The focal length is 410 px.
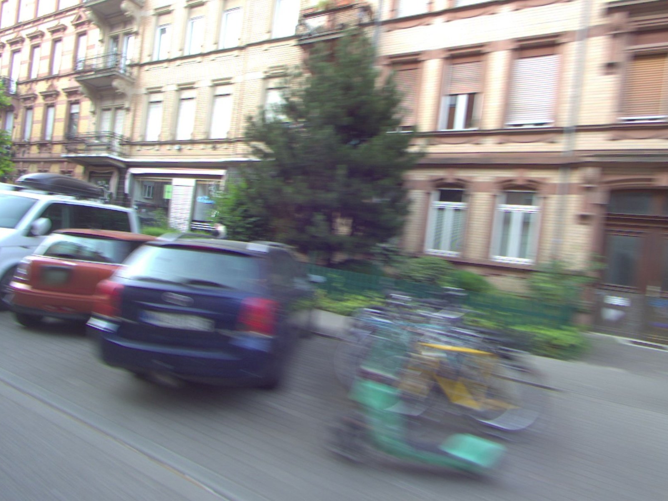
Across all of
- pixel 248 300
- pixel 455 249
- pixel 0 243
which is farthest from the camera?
pixel 455 249

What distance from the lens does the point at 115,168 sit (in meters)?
20.0

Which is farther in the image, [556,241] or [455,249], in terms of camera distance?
[455,249]

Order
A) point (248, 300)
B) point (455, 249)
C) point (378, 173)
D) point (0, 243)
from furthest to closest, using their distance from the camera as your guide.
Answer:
point (455, 249) → point (378, 173) → point (0, 243) → point (248, 300)

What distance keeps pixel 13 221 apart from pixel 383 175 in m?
7.92

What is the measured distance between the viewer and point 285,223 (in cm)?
1057

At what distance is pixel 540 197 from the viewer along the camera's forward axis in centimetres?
1123

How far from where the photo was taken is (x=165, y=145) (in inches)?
735

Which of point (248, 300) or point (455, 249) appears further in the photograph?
point (455, 249)

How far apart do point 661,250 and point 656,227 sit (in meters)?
0.56

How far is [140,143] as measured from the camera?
19.3 meters

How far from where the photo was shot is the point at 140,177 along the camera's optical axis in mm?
19371

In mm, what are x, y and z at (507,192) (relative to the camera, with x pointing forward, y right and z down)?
(11787, 4977, -1586)

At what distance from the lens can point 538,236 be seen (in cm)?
1108

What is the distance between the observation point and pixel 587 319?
10204 mm

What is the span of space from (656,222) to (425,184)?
586 centimetres

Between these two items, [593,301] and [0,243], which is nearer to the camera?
[0,243]

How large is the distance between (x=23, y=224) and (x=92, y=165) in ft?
53.6

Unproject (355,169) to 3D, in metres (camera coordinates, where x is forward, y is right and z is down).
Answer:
(10.22, 0.55, -1.91)

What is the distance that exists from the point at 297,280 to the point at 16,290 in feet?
12.1

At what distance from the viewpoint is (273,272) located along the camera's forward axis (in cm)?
416

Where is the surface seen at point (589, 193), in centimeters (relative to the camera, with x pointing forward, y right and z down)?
(1045, 650, -138)

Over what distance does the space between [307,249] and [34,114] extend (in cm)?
2322
